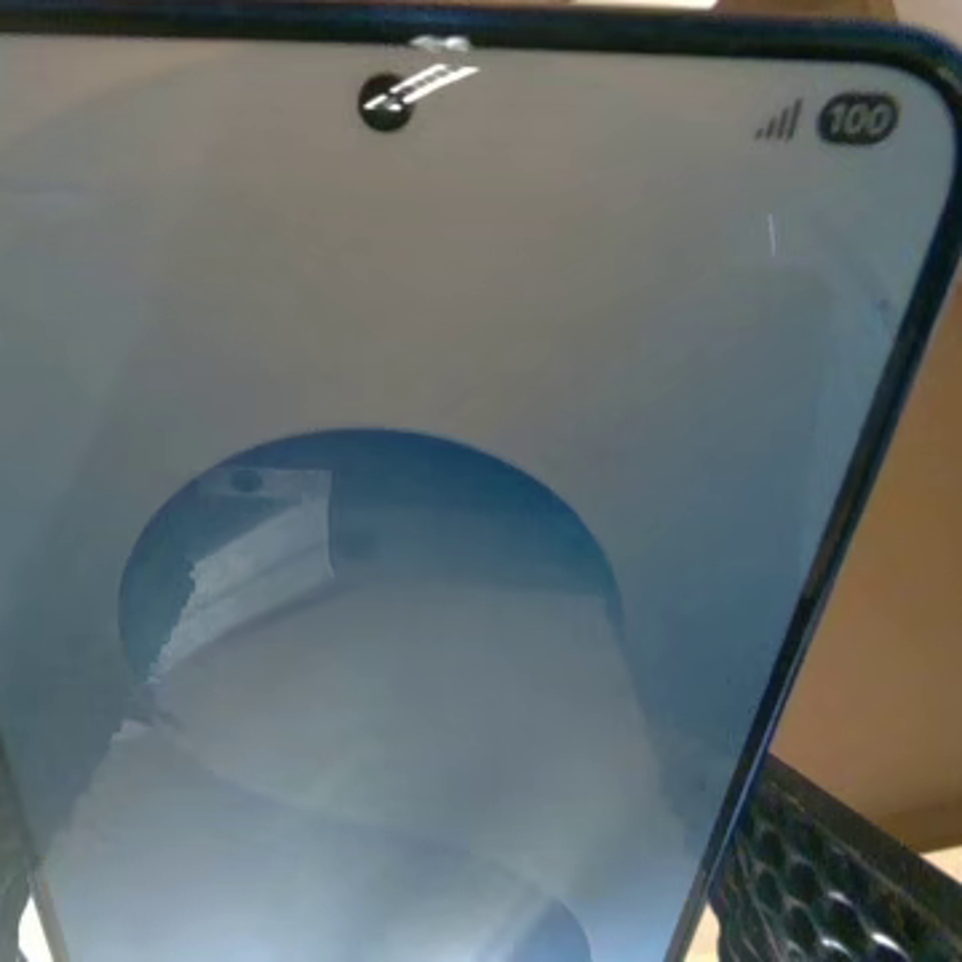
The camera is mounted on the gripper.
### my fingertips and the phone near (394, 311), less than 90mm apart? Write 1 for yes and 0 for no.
1

